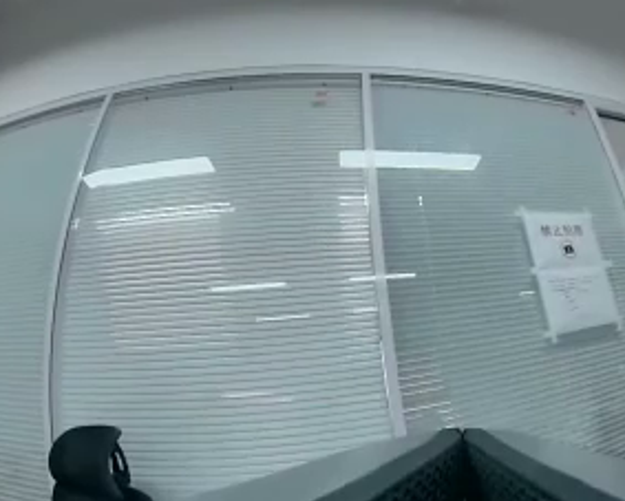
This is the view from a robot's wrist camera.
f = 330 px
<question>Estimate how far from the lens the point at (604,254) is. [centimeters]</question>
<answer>89.4</answer>
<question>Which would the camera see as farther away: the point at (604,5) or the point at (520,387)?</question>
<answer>point at (604,5)</answer>
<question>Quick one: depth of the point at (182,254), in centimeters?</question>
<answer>108.4</answer>
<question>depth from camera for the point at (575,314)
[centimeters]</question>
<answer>83.2</answer>
